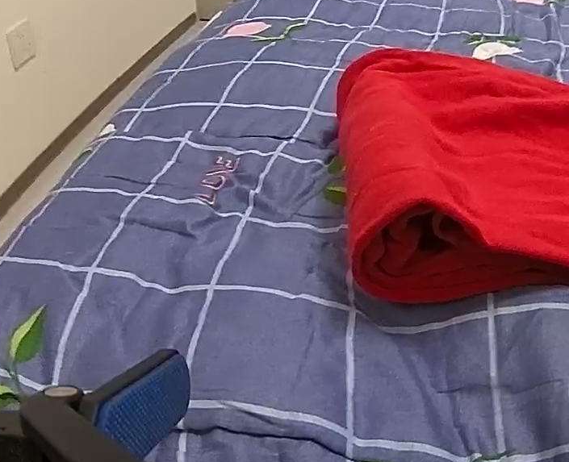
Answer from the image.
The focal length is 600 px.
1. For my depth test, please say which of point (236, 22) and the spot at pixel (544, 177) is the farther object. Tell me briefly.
Point (236, 22) is deeper.
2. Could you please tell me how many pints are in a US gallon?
There are eight US pints in a US gallon.
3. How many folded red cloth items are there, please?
There is one folded red cloth item.
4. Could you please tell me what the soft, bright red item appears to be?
A folded piece of fabric
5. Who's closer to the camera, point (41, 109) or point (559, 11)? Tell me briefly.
The nearer one is point (559, 11).
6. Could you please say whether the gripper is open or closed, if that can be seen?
It isn't clear, because only one side of the gripper is in view.
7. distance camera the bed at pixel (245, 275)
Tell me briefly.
The depth is 30 cm.
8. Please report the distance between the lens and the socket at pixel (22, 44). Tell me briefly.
124 cm.
